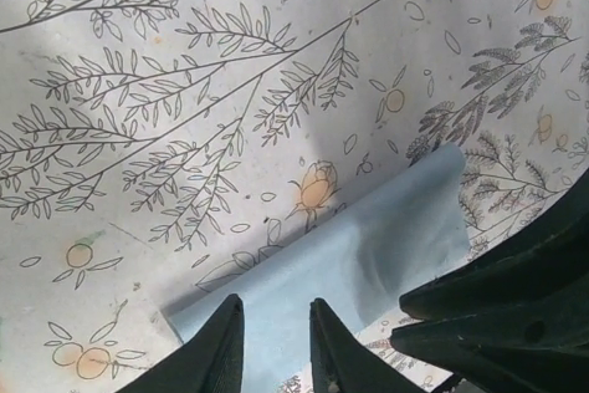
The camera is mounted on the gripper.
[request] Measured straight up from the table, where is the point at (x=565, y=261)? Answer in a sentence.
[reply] Relative to the table, the height of the point at (x=565, y=261) is 7.6 centimeters.
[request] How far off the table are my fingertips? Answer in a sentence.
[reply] To bring its tips level with the table, the hand must descend 5.5 centimeters.
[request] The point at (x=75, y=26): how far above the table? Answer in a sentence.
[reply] Measured up from the table, the point at (x=75, y=26) is at 0.0 centimeters.
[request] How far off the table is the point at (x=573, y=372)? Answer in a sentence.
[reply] The point at (x=573, y=372) is 8.8 centimeters above the table.
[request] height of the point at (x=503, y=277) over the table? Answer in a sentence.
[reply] Relative to the table, the height of the point at (x=503, y=277) is 5.7 centimeters.
